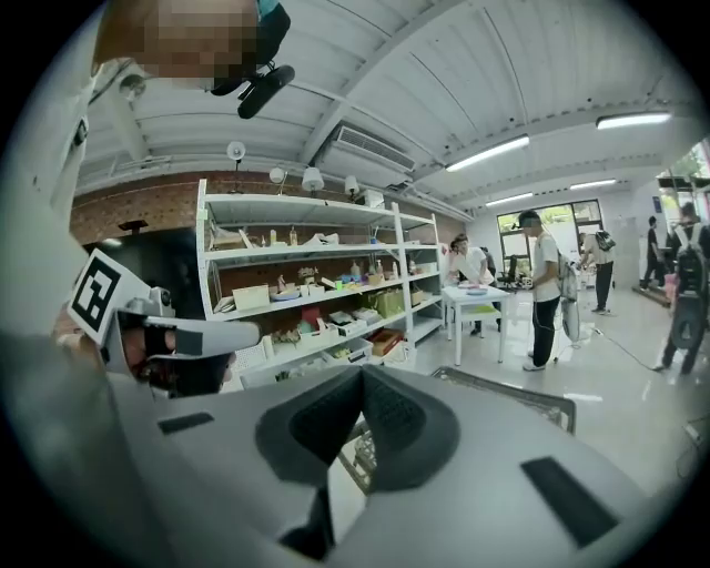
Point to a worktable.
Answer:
(478,293)

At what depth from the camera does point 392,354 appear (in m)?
1.860

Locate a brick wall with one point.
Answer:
[145, 206]

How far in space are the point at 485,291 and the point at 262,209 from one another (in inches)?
93.90

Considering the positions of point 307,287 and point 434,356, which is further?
point 434,356

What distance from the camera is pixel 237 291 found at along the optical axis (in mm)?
956

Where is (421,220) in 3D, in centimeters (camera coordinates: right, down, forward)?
(90.0, -90.8, 234.3)

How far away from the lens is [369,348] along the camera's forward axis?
1517mm

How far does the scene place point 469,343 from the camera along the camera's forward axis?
205.5 cm

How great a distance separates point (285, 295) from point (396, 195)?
2.659 metres

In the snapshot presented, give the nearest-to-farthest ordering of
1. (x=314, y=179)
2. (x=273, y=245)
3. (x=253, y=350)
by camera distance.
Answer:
(x=253, y=350), (x=273, y=245), (x=314, y=179)

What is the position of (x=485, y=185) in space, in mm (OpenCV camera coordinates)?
(3022, -2310, 3180)

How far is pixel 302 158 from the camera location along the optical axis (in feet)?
5.824

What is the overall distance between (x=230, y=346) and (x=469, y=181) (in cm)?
450.4

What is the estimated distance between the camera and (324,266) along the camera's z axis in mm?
2057

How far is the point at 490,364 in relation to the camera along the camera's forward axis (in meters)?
1.497

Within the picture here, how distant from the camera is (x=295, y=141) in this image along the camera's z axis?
1633mm

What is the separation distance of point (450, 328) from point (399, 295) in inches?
49.22
